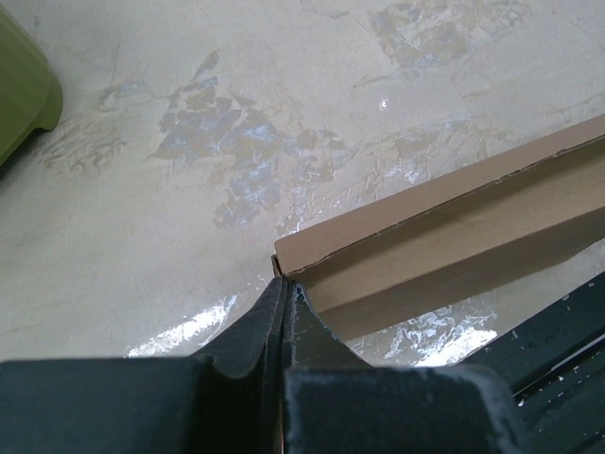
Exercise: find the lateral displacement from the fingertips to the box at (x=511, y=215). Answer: 9.2 cm to the right
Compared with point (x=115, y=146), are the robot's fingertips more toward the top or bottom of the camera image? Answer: Bottom
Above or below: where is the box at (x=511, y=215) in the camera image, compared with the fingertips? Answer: Above
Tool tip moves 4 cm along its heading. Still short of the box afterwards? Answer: No
